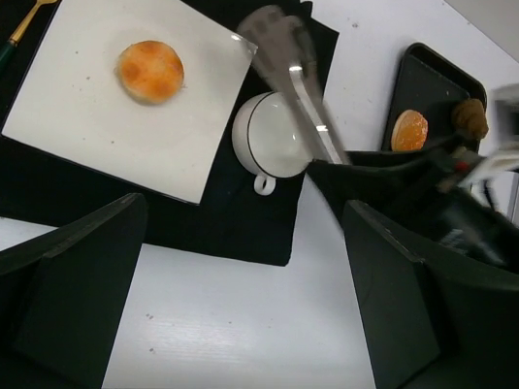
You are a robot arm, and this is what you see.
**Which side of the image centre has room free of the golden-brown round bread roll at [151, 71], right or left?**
right

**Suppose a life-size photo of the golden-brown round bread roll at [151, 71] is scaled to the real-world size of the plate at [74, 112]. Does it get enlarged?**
yes

